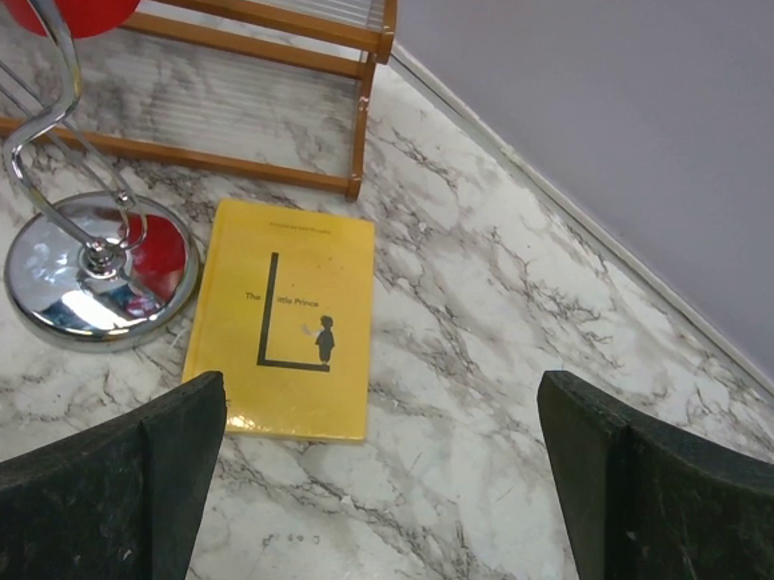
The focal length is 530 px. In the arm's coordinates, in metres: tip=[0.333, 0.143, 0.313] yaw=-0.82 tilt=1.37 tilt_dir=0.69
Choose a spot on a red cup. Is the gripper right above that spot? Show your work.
Red cup: pixel (88, 20)
Going straight down, the gripper lands at: (296, 512)
Offset right in the image ≈ -0.164 m
Offset up in the image ≈ 0.262 m
Image right, in the arm's axes = (cos(yaw), sin(yaw)) = (cos(-0.82), sin(-0.82)) = (0.682, -0.731)
Image up, in the arm's axes = (-sin(yaw), cos(yaw)) = (0.731, 0.682)
Move = offset right × image right + offset up × image up = -0.164 × (0.682, -0.731) + 0.262 × (0.731, 0.682) = (0.080, 0.299) m
Target = tip + move = (0.333, 0.143) + (0.080, 0.299) = (0.413, 0.442) m
Length of the move = √(0.080² + 0.299²) = 0.310 m
Lined up (within 0.02 m)? 0.310 ≥ 0.02, so no
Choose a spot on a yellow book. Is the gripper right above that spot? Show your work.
Yellow book: pixel (284, 307)
Going straight down, the gripper lands at: (296, 512)
Offset right in the image ≈ -0.024 m
Offset up in the image ≈ 0.166 m
Image right, in the arm's axes = (cos(yaw), sin(yaw)) = (cos(-0.82), sin(-0.82)) = (0.682, -0.731)
Image up, in the arm's axes = (-sin(yaw), cos(yaw)) = (0.731, 0.682)
Move = offset right × image right + offset up × image up = -0.024 × (0.682, -0.731) + 0.166 × (0.731, 0.682) = (0.105, 0.131) m
Target = tip + move = (0.333, 0.143) + (0.105, 0.131) = (0.438, 0.274) m
Length of the move = √(0.105² + 0.131²) = 0.168 m
Lined up (within 0.02 m)? 0.168 ≥ 0.02, so no
